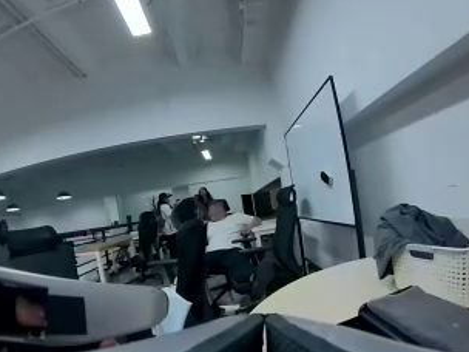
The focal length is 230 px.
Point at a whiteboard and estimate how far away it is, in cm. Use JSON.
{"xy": [315, 139], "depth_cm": 161.6}
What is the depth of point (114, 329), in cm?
10.2
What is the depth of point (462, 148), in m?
0.759
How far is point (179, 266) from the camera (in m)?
1.116
